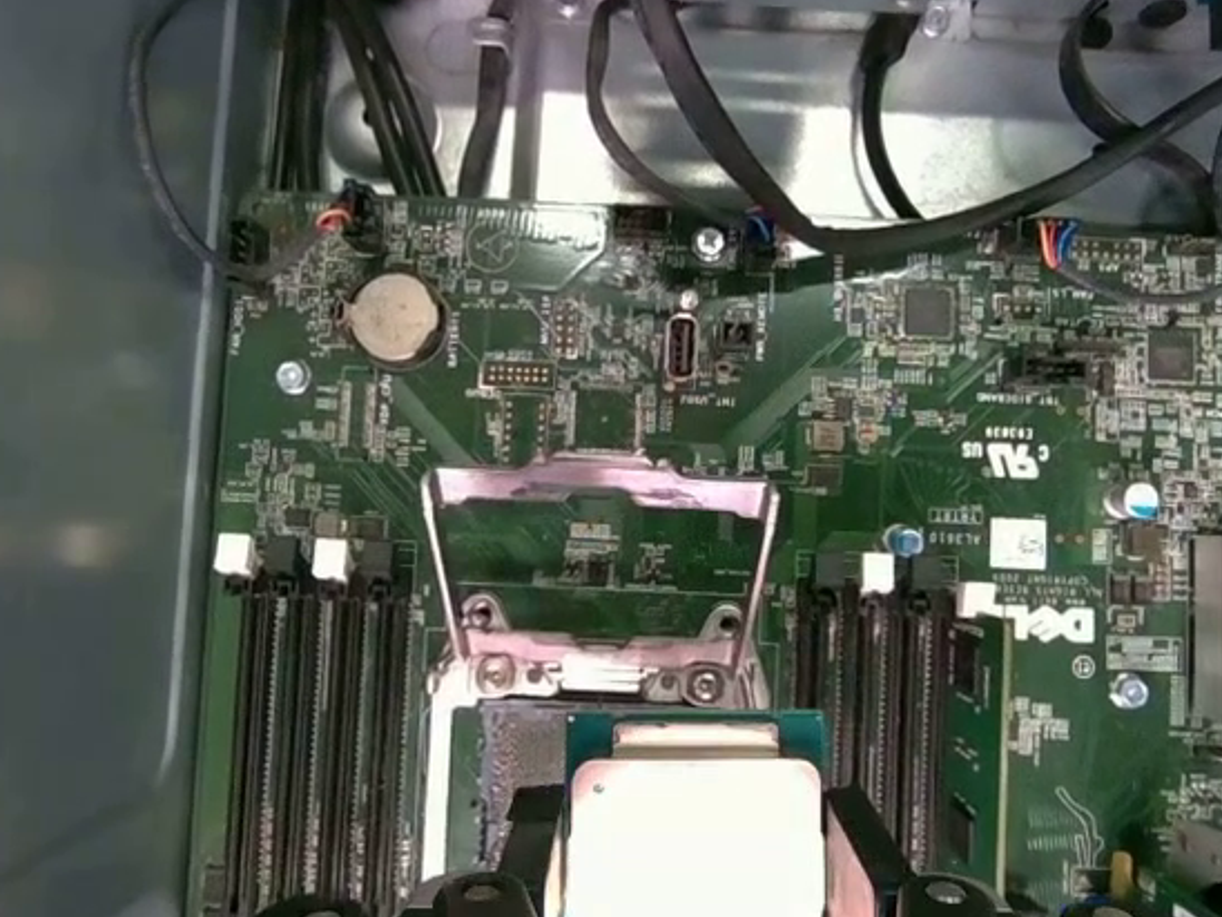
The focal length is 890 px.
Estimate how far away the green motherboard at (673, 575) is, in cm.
19.9
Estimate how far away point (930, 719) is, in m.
0.195
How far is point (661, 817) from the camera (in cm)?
14.5
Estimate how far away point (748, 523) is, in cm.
20.3
